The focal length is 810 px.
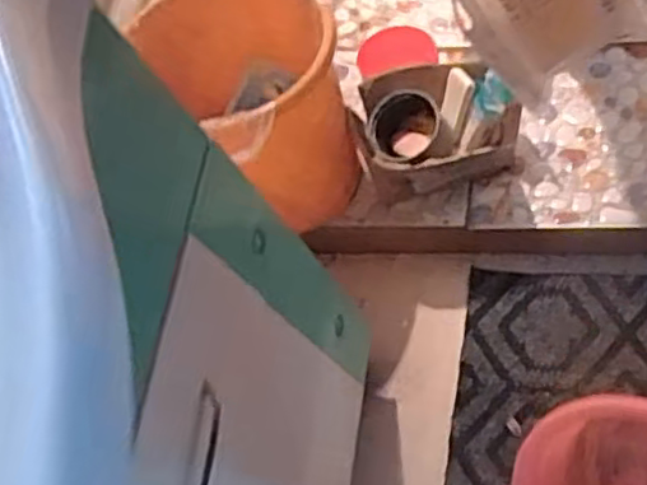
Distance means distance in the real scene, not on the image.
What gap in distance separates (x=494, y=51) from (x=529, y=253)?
1.359ft

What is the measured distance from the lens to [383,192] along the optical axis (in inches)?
40.86

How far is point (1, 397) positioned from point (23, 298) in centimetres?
2.8

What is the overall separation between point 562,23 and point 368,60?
1.464ft

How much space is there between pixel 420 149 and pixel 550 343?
0.290 metres

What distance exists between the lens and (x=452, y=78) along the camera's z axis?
0.988m

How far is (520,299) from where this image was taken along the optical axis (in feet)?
3.318

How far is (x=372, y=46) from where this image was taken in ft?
3.534

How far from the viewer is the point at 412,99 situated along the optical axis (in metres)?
1.009

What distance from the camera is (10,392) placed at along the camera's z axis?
26.1 centimetres

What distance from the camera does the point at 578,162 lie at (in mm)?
1003

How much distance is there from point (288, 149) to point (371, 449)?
0.371 m

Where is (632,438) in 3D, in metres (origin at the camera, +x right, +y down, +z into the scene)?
(0.294, 0.191, 0.741)

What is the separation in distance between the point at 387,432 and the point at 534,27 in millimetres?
544

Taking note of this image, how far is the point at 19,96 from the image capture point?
30.7 cm

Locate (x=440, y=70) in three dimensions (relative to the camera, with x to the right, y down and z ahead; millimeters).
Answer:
(150, -220, 1024)

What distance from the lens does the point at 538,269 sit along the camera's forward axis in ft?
3.337

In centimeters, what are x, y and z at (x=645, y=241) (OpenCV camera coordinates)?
(41.1, 0.0, 98.1)
